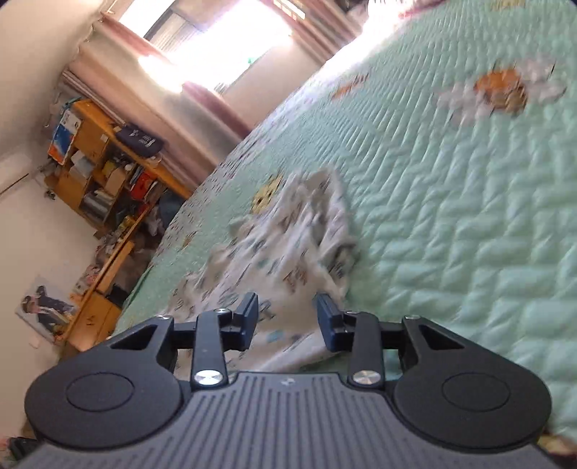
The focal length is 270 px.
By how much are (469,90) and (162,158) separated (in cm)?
239.8

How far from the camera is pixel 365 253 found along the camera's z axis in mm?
181

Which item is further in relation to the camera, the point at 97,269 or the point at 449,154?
the point at 97,269

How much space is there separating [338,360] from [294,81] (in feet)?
7.753

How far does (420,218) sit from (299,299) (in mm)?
103

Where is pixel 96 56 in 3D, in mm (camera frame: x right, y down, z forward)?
(-1800, -1672, 1590)

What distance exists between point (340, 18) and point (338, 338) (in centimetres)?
231.1

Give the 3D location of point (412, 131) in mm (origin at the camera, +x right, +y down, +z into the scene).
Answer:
(122, -103, 232)

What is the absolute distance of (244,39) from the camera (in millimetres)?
2246

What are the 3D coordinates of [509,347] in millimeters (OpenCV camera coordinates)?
(89, 46, 75)

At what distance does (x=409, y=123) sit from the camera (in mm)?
248

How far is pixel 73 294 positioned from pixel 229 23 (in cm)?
301.4

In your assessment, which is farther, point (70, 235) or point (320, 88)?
point (70, 235)

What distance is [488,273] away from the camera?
0.339 feet

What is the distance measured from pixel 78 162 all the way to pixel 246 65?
180.5cm

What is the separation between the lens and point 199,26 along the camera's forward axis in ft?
7.143

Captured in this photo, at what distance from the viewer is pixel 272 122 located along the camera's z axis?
1.084 metres

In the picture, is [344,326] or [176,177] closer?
[344,326]

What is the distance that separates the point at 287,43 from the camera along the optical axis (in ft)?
6.136

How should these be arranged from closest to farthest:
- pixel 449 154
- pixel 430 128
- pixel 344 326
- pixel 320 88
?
pixel 344 326, pixel 449 154, pixel 430 128, pixel 320 88

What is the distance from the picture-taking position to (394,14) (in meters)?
0.781

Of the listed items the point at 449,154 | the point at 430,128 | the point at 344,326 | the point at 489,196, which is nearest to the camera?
the point at 344,326

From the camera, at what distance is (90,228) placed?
7.162ft
